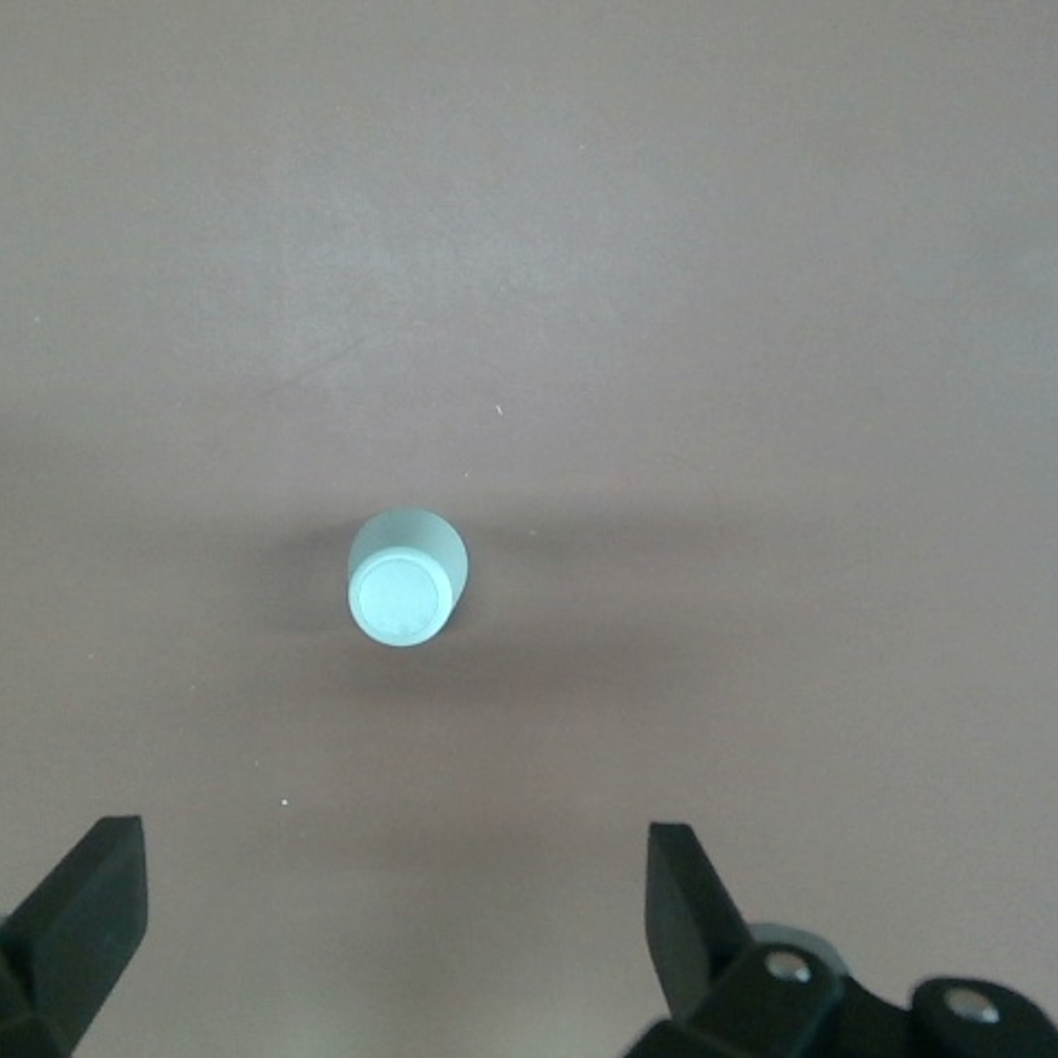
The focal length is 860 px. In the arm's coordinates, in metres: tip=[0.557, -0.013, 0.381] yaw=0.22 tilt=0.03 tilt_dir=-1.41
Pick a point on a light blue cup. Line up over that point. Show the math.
Light blue cup: at (408, 563)
Where the gripper would land: (437, 557)
Gap right in the image ≈ -0.016 m
Gap up in the image ≈ -0.001 m
Image right, in the arm's axes = (cos(yaw), sin(yaw)) = (cos(0.22), sin(0.22)) = (0.976, 0.218)
Image up, in the arm's axes = (-sin(yaw), cos(yaw)) = (-0.218, 0.976)
Move = gap right × image right + gap up × image up = -0.016 × (0.976, 0.218) + (-0.001) × (-0.218, 0.976) = (-0.015, -0.004) m
New position = tip + move = (0.557, -0.013) + (-0.015, -0.004) = (0.542, -0.017) m
Length of the move = √((-0.015)² + (-0.004)²) = 0.016 m
Lined up already (within 0.02 m)? 0.016 < 0.02, so yes
